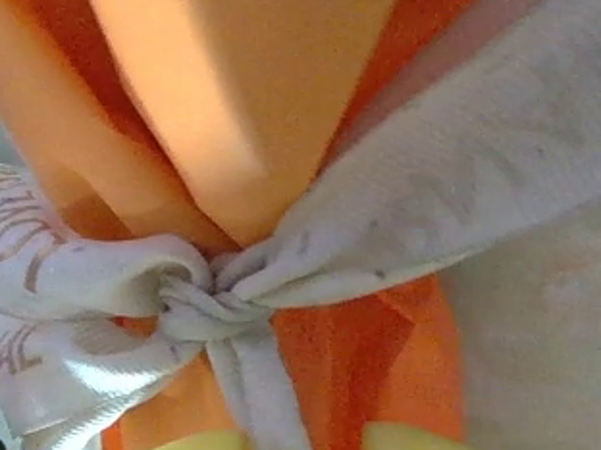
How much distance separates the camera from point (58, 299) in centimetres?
10.7

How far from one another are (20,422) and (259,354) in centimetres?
4.7

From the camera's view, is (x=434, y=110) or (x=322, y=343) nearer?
(x=434, y=110)

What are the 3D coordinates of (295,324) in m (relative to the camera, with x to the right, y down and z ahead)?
(-0.001, 0.012, 0.091)

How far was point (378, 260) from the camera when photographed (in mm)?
80

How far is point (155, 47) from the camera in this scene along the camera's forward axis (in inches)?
2.91

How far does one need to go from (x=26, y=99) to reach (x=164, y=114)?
1.04 inches

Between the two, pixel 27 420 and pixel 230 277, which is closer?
pixel 230 277

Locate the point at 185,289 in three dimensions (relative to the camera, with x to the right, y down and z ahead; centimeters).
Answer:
(-1.4, 0.8, 9.4)

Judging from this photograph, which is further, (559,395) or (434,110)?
(559,395)

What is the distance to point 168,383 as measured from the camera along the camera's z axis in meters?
0.105

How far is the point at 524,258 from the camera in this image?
12.8 centimetres

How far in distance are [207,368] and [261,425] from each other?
1.3 cm

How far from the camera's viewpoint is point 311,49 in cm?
7.5

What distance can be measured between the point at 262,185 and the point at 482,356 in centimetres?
7.5

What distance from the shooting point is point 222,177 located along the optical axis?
0.084 metres

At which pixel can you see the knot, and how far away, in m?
(197, 306), 0.093 m

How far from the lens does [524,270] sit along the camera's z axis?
0.129 meters
